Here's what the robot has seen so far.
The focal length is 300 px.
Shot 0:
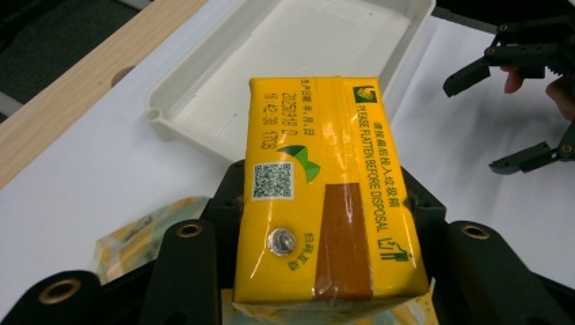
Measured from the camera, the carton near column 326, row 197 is 3 in away.
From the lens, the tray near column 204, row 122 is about 13 in away.
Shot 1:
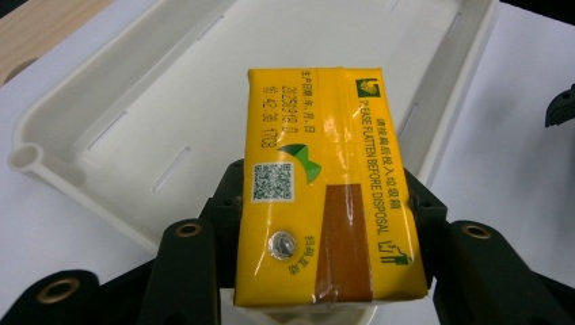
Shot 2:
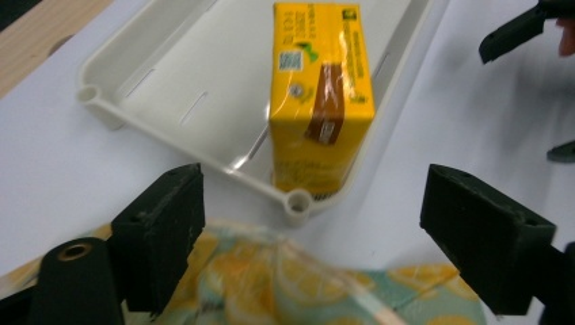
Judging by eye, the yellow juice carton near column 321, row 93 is 5 in from the camera.
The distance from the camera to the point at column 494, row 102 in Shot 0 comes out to 13 in.
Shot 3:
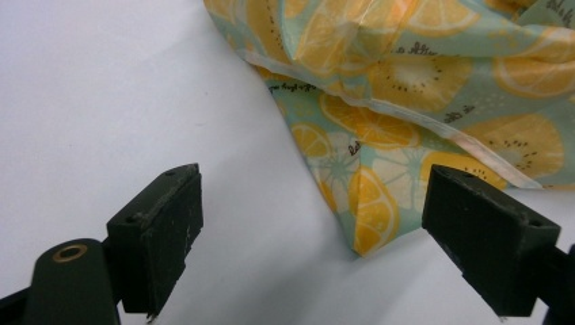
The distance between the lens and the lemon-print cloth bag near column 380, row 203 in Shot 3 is 5 in.
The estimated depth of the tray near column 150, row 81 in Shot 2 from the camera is 10 in.
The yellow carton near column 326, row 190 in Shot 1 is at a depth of 3 in.
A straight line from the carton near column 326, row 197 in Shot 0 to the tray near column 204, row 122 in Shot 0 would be 11 in long.
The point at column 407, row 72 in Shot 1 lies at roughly 9 in from the camera.
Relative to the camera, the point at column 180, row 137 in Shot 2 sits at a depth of 9 in.
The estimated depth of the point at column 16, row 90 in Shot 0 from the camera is 53 in.
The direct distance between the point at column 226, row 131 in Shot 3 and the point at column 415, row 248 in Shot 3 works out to 5 in.
